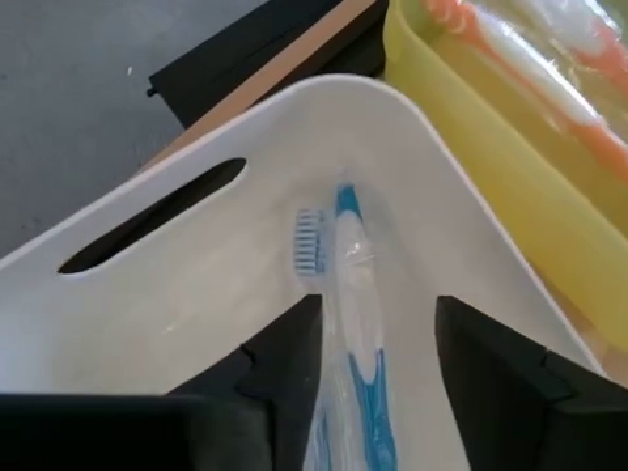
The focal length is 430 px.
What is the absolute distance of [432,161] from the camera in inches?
4.27

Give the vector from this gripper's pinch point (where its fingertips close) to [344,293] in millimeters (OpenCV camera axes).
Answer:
(-5, 2, 53)

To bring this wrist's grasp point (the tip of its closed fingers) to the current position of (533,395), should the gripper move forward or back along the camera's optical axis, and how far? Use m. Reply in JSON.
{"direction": "back", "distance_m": 0.049}

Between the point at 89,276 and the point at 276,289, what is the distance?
0.226 ft

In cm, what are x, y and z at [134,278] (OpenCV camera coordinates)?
(-6.0, 1.4, 14.6)

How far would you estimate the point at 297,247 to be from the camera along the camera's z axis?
0.169 meters

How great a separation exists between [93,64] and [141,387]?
1.033 m

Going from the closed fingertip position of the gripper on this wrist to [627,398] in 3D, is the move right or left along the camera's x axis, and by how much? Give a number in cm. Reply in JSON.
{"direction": "right", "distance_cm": 2.7}

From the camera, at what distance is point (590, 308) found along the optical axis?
0.552 ft

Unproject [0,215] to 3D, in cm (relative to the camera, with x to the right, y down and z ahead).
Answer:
(-65.6, -4.2, 92.1)

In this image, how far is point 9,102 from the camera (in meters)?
0.967

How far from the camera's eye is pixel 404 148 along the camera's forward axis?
0.114m

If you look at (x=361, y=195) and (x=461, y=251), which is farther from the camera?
(x=361, y=195)

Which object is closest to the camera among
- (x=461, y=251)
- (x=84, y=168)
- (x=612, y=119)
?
(x=461, y=251)

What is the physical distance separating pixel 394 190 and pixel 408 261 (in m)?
0.027

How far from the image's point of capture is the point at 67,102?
0.969m

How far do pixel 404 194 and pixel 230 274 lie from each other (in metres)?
0.079

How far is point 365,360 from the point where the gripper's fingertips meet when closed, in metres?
0.051

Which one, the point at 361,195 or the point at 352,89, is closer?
the point at 352,89

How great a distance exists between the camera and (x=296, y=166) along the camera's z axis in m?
0.147

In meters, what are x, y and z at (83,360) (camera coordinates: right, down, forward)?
(-0.082, 0.044, 0.154)

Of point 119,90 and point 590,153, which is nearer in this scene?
point 590,153

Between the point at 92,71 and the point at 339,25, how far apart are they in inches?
39.65

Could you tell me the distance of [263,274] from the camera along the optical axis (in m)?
0.173

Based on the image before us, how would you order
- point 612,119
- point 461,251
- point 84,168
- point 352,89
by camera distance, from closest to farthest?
1. point 352,89
2. point 461,251
3. point 612,119
4. point 84,168

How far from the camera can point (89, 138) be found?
3.130ft

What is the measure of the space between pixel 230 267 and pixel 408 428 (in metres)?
0.091
